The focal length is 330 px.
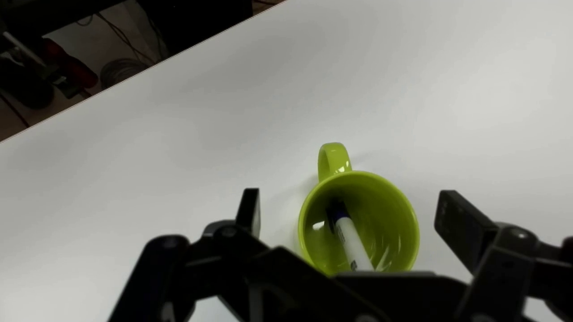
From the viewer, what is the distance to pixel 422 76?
37.5 cm

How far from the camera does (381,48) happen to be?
38.6 cm

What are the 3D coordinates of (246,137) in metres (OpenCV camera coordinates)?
(-0.044, -0.027, 0.346)

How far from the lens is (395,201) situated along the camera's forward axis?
23.8cm

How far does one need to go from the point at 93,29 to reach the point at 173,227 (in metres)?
1.187

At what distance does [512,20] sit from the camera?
1.327 feet

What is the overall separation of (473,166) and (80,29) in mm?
1351

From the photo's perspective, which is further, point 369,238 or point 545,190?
point 545,190

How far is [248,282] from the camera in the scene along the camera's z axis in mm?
96

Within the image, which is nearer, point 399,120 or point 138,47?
point 399,120

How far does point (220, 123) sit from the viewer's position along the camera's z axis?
35.0 cm

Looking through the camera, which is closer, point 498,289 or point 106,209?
point 498,289

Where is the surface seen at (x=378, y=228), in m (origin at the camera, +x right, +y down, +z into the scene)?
(0.076, 0.056, 0.279)

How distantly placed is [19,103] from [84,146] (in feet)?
3.537

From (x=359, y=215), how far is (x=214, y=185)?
0.145 m

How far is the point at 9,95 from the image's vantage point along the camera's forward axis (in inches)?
44.13

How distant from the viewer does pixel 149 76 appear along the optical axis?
14.35 inches

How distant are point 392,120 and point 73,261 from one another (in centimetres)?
34.5

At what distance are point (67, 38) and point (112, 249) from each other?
1187 mm

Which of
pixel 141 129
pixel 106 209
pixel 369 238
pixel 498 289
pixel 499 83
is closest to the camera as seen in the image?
pixel 498 289

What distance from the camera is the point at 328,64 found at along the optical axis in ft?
1.235

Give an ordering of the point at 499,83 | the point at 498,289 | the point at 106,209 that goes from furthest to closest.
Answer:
the point at 499,83
the point at 106,209
the point at 498,289

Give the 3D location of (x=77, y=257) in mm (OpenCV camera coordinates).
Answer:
(-196, 88, 305)
